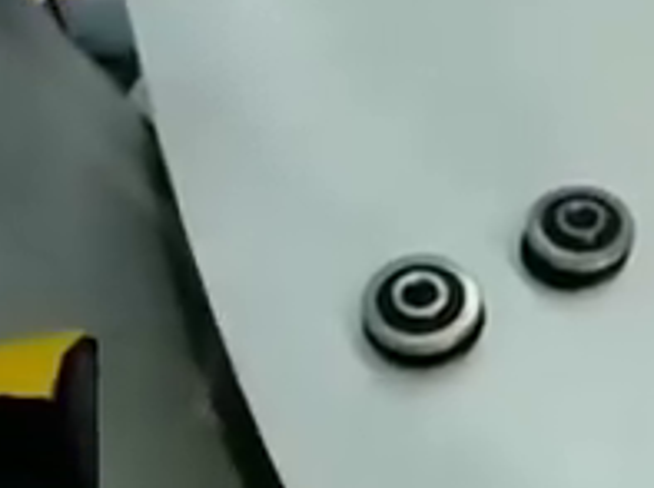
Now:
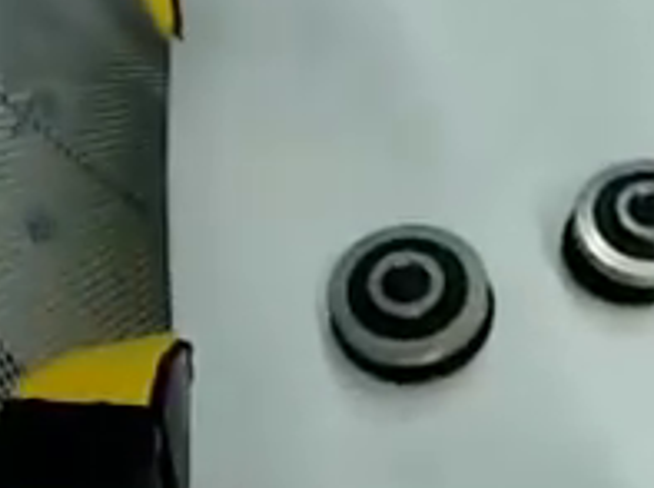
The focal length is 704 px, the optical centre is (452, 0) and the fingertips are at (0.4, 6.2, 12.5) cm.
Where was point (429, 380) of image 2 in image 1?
[445, 363]
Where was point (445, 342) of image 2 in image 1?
[454, 333]
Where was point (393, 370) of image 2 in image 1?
[416, 357]
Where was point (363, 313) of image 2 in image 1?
[389, 317]
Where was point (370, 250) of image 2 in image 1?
[389, 275]
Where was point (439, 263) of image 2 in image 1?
[442, 279]
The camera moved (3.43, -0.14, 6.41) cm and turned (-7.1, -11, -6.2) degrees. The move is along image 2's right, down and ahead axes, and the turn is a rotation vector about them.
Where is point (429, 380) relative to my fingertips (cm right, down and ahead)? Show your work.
Same point in image 1: (445, 363)
Lens distortion: large, but it mostly cancels out here
Without the rotation = (445, 363) rotated by (7.1, 11, 6.2) degrees = (545, 266)
Parallax in x = 545 - 429 = 116 px
Pixels from centre = 545 - 452 = 93 px
Depth = (focal length · move right - pixels from centre · move ahead) / parallax = (704 · 3.43 - 93 · 6.41) / 116 = (2414.72 - 596.13) / 116 = 1818.59 / 116 = 15.7 cm
Right of the camera ≈ -0.6 cm
Down from the camera ≈ 9.5 cm
Offset = (right, down, depth) - fingertips = (-0.6, 9.5, 15.7) - (0.4, 6.2, 12.5) = (-1.0, 3.3, 3.2) cm
If I closed now, would that point be between the fingertips? no
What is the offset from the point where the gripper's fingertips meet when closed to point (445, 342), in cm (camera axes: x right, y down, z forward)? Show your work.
Same point in image 1: (454, 333)
Lens distortion: large, but it mostly cancels out here
Without the rotation = (454, 333) rotated by (7.1, 11, 6.2) degrees = (557, 241)
Parallax in x = 557 - 445 = 112 px
Pixels from centre = 557 - 452 = 105 px
Depth = (focal length · move right - pixels from centre · move ahead) / parallax = (704 · 3.43 - 105 · 6.41) / 112 = (2414.72 - 673.05) / 112 = 1741.67 / 112 = 15.6 cm
Right of the camera ≈ -0.2 cm
Down from the camera ≈ 8.3 cm
Offset = (right, down, depth) - fingertips = (-0.2, 8.3, 15.6) - (0.4, 6.2, 12.5) = (-0.6, 2.1, 3.1) cm
If I closed now, would that point be between the fingertips? no
